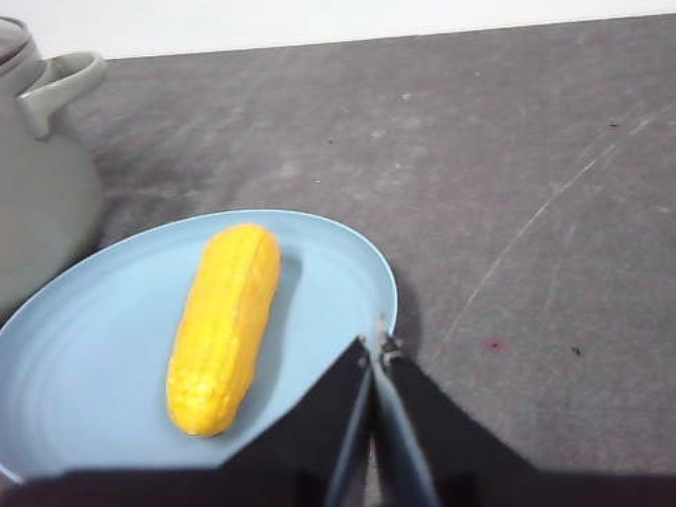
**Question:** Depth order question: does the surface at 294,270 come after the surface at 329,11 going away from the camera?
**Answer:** no

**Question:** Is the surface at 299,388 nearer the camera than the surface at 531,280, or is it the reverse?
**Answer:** surface at 299,388

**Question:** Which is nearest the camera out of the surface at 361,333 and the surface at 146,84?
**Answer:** surface at 361,333

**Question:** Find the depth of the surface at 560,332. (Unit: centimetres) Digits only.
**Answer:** 29.6

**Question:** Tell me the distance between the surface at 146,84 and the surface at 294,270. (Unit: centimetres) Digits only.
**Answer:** 45.0

